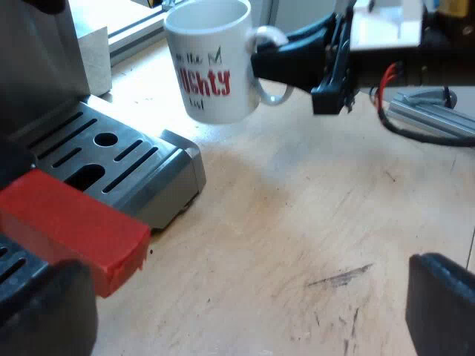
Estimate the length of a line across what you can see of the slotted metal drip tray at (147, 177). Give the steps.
True size: about 14.1 cm
Opposite edges: (43, 122), (195, 195)
Size in pixels = sqrt((195 - 43)^2 + (195 - 122)^2) = 169 px
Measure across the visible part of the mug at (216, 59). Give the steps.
True size: about 10.4 cm
Opposite edges: (176, 70), (288, 41)
Size in pixels = sqrt((288 - 176)^2 + (70 - 41)^2) = 116 px
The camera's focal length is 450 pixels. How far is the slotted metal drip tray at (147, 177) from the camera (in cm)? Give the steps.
Depth = focal length * true size / size in pixels = 450 * 14.1 / 169 = 37.5 cm
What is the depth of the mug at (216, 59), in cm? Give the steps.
Depth = focal length * true size / size in pixels = 450 * 10.4 / 116 = 40.3 cm
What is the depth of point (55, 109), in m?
0.393
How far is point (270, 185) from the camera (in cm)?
45.1
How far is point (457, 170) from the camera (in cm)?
51.1
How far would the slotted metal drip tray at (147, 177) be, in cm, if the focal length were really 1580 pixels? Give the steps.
Depth = focal length * true size / size in pixels = 1580 * 14.1 / 169 = 131.8 cm
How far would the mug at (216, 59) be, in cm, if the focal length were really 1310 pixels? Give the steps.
Depth = focal length * true size / size in pixels = 1310 * 10.4 / 116 = 117.4 cm
